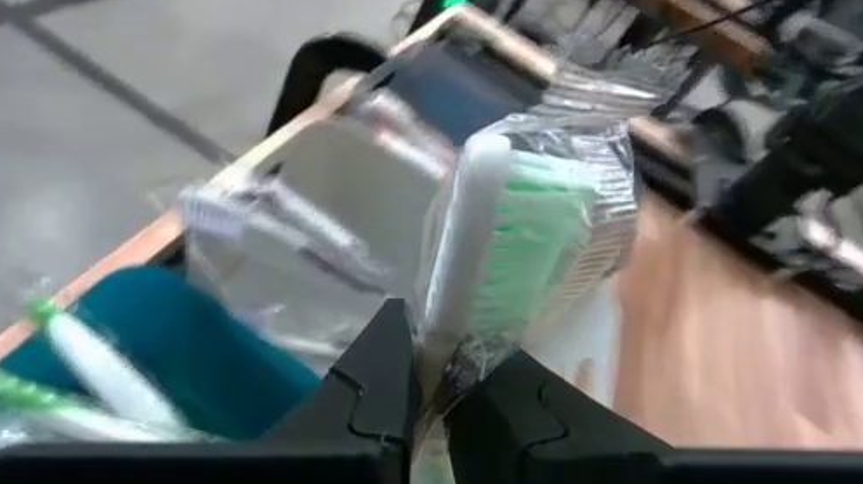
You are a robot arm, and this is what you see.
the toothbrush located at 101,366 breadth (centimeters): 1.5
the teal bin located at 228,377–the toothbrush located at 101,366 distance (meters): 0.052
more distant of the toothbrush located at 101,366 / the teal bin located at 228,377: teal bin
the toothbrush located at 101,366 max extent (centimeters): 6.5
